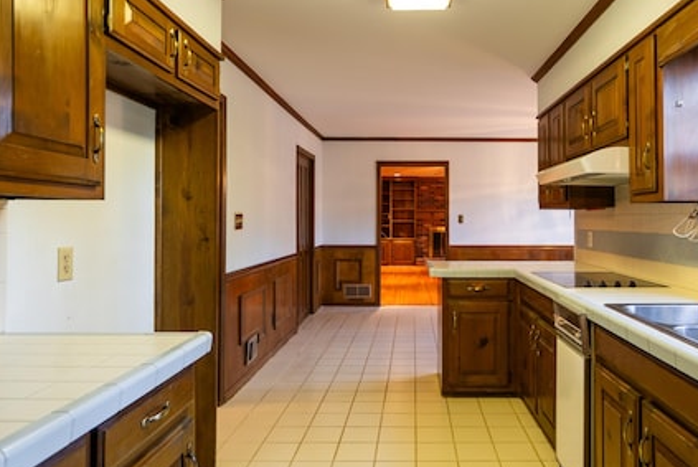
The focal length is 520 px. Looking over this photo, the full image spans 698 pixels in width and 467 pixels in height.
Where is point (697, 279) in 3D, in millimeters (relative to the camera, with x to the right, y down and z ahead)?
(1588, 210, 2235)

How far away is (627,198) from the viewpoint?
9.88 ft

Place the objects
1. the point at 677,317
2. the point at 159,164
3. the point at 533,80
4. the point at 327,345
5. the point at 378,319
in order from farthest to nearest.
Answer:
the point at 378,319 > the point at 327,345 > the point at 533,80 > the point at 159,164 > the point at 677,317

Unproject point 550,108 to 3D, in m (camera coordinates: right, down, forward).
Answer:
(1.49, -0.92, 3.74)

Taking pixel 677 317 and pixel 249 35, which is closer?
pixel 677 317

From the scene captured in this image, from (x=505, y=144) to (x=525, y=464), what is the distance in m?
5.41

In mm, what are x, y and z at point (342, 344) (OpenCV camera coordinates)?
(-53, 1115, 5233)

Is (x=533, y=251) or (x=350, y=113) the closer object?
(x=350, y=113)

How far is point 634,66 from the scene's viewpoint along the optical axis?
2340mm

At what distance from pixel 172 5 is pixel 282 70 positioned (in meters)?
2.10

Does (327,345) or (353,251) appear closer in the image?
(327,345)

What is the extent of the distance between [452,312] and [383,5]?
6.47 ft

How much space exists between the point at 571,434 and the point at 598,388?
0.38 metres

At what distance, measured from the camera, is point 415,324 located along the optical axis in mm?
6172

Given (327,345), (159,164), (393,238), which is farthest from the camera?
(393,238)

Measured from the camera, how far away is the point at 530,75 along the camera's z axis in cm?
412

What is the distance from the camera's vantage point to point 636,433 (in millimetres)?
1551

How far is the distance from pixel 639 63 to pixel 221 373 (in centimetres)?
299

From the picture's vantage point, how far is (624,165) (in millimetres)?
2363

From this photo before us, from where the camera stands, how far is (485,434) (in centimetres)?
292

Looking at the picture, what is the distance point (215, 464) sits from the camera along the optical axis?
103 inches

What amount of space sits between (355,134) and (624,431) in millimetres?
6010

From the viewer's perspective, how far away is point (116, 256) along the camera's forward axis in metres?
2.32
